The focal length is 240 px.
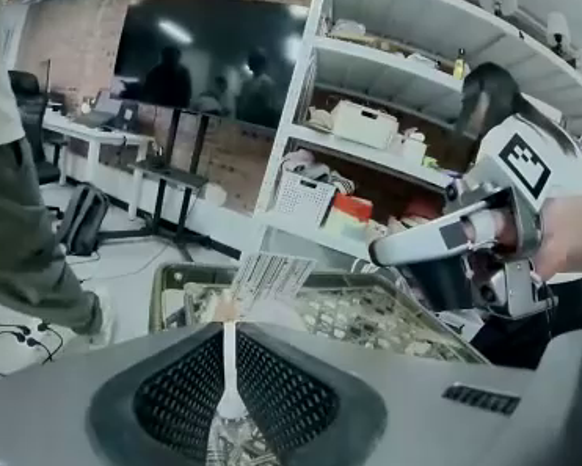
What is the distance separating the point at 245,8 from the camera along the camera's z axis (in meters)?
0.957

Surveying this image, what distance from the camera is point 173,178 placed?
4.013ft

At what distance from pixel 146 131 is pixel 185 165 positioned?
19.85 inches

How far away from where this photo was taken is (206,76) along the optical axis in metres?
1.105

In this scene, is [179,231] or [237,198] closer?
[179,231]

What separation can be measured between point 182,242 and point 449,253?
1676mm

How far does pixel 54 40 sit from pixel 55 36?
4.7cm

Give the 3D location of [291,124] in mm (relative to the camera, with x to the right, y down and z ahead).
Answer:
(13, -478, 992)

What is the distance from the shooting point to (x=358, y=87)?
1337mm

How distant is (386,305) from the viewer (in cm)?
59.3

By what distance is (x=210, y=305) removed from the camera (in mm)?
366

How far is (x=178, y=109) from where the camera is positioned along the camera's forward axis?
117.9 centimetres

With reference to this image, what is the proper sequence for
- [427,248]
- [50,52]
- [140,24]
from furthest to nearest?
[50,52] > [140,24] > [427,248]

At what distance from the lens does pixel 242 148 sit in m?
1.693

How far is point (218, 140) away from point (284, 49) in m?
0.885

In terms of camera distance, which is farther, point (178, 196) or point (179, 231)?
point (178, 196)

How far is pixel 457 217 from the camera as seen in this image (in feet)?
0.596

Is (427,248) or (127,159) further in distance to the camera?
(127,159)

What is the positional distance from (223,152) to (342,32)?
1172 mm

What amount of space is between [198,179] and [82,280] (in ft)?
3.026

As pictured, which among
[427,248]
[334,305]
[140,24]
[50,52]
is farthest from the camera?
[50,52]

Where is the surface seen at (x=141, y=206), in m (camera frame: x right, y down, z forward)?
(-1.361, -0.228, 1.886)

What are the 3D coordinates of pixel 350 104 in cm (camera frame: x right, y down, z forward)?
(26.2, -51.8, 90.0)
